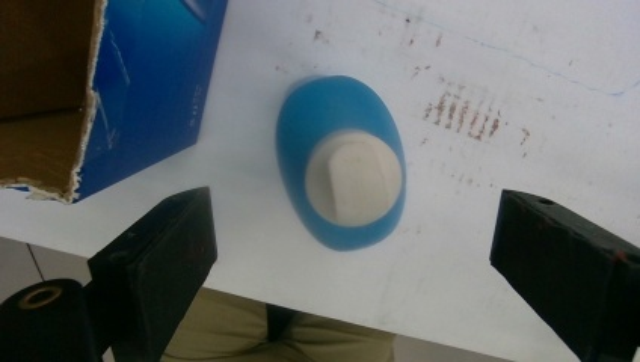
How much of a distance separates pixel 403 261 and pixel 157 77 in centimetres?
27.0

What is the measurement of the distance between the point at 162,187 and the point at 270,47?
15.2 centimetres

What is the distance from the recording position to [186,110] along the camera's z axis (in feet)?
0.743

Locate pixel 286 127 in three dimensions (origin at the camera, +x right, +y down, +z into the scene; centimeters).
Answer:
(-2.7, -4.5, 27.4)

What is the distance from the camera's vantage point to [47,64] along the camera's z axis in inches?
8.41

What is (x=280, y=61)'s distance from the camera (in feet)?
0.876

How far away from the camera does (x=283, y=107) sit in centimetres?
27.6

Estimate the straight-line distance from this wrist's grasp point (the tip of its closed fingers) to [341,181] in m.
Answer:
0.015

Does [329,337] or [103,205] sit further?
[329,337]

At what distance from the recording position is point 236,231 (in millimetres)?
302

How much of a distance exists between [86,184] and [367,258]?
25.1 centimetres

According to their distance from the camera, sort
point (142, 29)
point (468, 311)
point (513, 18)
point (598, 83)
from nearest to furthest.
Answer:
point (142, 29)
point (513, 18)
point (598, 83)
point (468, 311)

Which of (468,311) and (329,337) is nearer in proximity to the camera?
(468,311)

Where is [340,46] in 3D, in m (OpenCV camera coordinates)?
(0.018, -0.111, 0.268)

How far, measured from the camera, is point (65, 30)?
8.74 inches

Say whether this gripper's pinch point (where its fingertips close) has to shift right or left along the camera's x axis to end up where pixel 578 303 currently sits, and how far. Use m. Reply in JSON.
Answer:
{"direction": "right", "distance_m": 0.045}

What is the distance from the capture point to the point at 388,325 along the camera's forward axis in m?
0.346

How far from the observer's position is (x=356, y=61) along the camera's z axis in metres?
0.272

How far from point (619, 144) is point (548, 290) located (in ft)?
1.117

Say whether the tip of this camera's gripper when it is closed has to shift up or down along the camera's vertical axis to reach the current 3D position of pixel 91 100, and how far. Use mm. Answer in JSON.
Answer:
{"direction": "up", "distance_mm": 36}

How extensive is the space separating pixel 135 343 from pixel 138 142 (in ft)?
0.404

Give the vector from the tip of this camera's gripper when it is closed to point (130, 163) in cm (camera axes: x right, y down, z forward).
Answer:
(-10.4, -1.5, 4.9)

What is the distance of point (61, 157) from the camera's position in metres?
0.156

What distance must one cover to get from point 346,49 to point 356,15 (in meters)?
0.027

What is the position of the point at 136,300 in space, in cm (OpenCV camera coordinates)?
(-3.5, 2.3, 6.2)

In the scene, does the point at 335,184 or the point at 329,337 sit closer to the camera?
the point at 335,184

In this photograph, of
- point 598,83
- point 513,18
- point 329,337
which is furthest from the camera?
point 329,337
